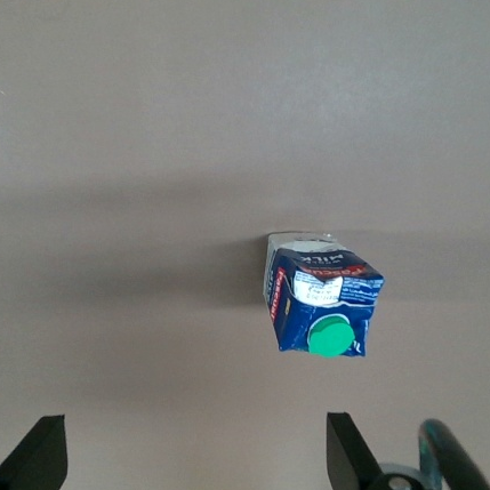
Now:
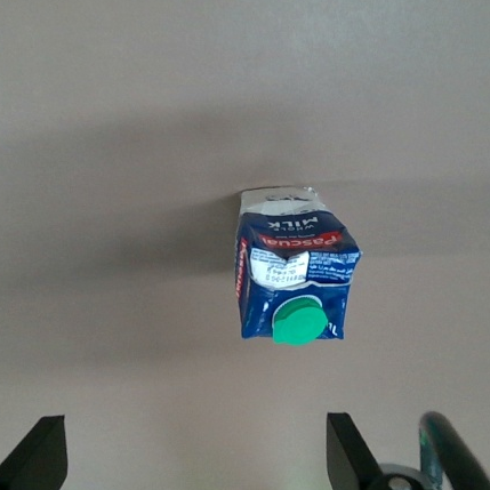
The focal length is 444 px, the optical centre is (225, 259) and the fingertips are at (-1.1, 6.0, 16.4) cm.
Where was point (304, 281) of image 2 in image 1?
[337, 301]
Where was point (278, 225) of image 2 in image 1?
[309, 259]
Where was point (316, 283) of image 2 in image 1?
[347, 303]
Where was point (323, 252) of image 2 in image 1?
[354, 278]
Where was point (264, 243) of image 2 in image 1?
[303, 270]
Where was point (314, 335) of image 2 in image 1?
[342, 349]
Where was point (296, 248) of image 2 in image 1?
[328, 275]
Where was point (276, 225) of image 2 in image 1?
[308, 259]
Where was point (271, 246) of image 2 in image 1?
[308, 272]
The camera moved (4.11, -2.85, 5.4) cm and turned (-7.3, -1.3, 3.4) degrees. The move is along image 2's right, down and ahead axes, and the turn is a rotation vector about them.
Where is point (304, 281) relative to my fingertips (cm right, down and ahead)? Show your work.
In image 1: (337, 301)
Lens distortion: small
Without the rotation = (337, 301) rotated by (7.3, 1.3, -3.4) degrees = (348, 237)
Disparity in x = 348 − 304 = 44 px
Pixels from centre = 348 − 225 = 123 px
Depth = (focal length × move right − pixels from centre × move ahead) / disparity = (444 × 4.11 − 123 × 5.4) / 44 = (1824.84 − 664.2) / 44 = 1160.64 / 44 = 26.4 cm
Right of the camera = (x − centre x) × depth / focal length = (304 − 225) × 26.4 / 444 = 4.7 cm
Down from the camera = (y − centre y) × depth / focal length = (281 − 259) × 26.4 / 444 = 1.3 cm
From the fingertips = (right, down, depth) − fingertips = (4.7, 1.3, 26.4) − (-1.1, 6.0, 16.4) = (5.8, -4.7, 10.0) cm
Between the fingers? no
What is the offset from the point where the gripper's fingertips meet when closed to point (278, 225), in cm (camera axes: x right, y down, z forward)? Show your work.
In image 1: (309, 259)
Lens distortion: small
Without the rotation = (309, 259) rotated by (7.3, 1.3, -3.4) degrees = (318, 197)
Disparity in x = 318 − 278 = 40 px
Pixels from centre = 318 − 225 = 93 px
Depth = (focal length × move right − pixels from centre × move ahead) / disparity = (444 × 4.11 − 93 × 5.4) / 40 = (1824.84 − 502.2) / 40 = 1322.64 / 40 = 33.1 cm
Right of the camera = (x − centre x) × depth / focal length = (278 − 225) × 33.1 / 444 = 4.0 cm
Down from the camera = (y − centre y) × depth / focal length = (225 − 259) × 33.1 / 444 = -2.5 cm
From the fingertips = (right, down, depth) − fingertips = (4.0, -2.5, 33.1) − (-1.1, 6.0, 16.4) = (5.1, -8.5, 16.7) cm
Between the fingers? no
